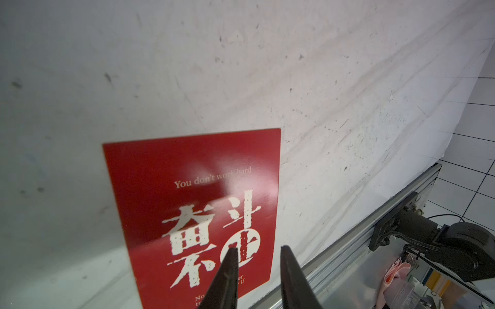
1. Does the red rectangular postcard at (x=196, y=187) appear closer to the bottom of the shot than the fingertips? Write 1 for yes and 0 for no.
0
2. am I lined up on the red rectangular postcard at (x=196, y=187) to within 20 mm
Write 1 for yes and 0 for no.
0
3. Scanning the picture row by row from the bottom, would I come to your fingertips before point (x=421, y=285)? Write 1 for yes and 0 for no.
0
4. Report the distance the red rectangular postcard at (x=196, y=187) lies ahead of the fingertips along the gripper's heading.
Approx. 22 mm
